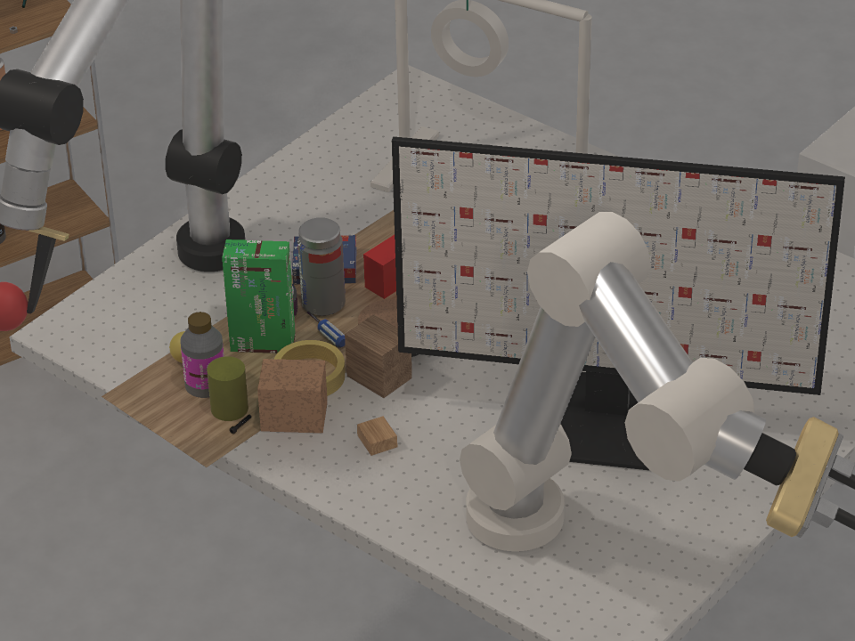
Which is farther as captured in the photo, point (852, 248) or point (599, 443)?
point (852, 248)

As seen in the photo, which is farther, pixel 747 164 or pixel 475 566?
pixel 747 164

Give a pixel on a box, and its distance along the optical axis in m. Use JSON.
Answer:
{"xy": [292, 395], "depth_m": 3.118}

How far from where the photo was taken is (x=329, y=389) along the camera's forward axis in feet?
10.53

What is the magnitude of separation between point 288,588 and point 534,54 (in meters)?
1.69

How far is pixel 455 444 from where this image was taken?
3.14m

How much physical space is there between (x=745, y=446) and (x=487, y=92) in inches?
110.94

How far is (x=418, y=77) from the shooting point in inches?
149.34

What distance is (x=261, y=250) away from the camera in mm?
3194

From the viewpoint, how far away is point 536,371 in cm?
278.5

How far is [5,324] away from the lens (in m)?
2.95

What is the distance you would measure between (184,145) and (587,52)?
22.18 inches

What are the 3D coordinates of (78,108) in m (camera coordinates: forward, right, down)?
(2.890, -0.413, -0.252)

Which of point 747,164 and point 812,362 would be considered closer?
point 812,362

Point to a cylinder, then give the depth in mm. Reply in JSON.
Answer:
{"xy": [227, 388], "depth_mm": 3143}

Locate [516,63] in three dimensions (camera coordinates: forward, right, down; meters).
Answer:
(5.330, 0.193, -0.561)

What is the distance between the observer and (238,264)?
3.19m

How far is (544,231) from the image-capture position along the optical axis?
2982mm

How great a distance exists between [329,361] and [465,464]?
37.7cm
